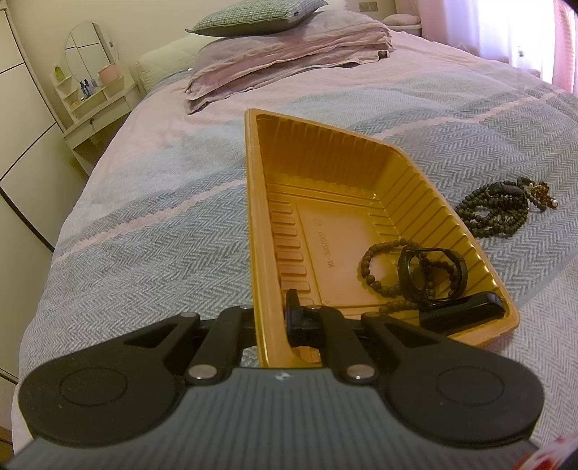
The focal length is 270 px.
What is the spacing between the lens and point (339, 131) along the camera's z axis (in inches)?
11.49

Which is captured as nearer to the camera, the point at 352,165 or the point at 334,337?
the point at 334,337

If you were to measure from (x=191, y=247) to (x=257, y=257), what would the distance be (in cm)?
24.0

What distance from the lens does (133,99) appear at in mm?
1410

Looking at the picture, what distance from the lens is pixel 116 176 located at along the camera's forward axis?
0.562 m

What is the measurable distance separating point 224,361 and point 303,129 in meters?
0.263

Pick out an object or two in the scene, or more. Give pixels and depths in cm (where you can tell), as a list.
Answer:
- ribbed golden-yellow plastic tray (325, 203): 28.6 cm
- dark oblong case (462, 311): 15.2 cm
- brown wooden bead bracelet (376, 268)
- grey herringbone bedspread (145, 253): 36.6 cm
- black band-shaped bracelet (434, 275)

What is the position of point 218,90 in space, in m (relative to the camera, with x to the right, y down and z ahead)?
(-0.203, -0.434, 0.744)

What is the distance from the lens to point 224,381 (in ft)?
0.188

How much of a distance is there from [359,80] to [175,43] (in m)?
1.430

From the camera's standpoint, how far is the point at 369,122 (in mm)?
428

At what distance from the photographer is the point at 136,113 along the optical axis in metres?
1.042

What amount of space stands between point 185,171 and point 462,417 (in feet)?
1.740

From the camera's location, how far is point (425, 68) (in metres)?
0.597

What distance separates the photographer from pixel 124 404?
0.043m

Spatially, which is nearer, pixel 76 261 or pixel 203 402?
pixel 203 402

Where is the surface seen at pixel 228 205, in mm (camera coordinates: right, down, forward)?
(-78, -35, 376)

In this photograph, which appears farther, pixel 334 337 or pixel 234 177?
pixel 234 177
